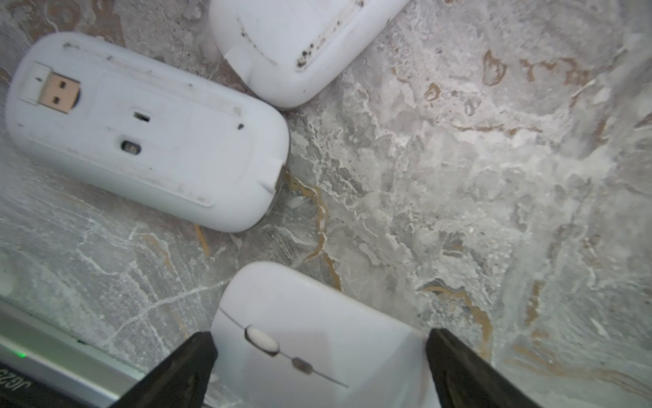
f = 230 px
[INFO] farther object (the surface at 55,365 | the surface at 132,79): the surface at 55,365
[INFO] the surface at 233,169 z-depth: 8.7 cm
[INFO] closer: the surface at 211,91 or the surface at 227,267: the surface at 211,91
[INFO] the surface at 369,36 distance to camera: 9.8 cm
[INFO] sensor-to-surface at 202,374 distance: 8.3 cm
